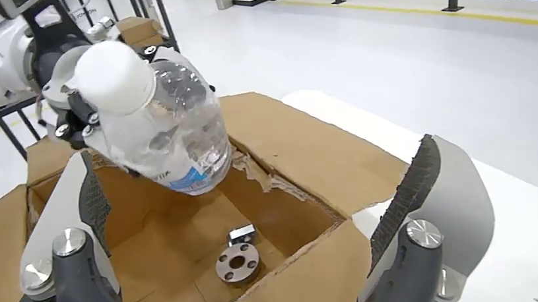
The breadth of the round flange is about 0.055 meters.
The camera depth at the round flange is 0.402 meters.
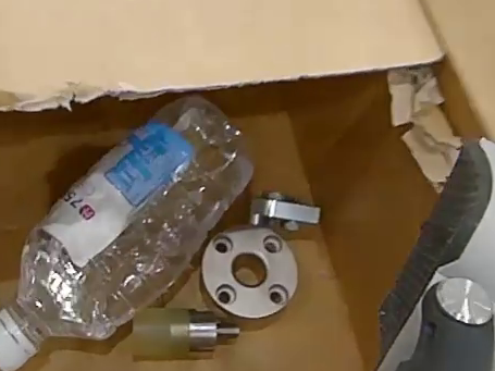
The breadth of the round metal flange is about 0.059 meters.
The camera depth at the small metal block is 0.325 meters.
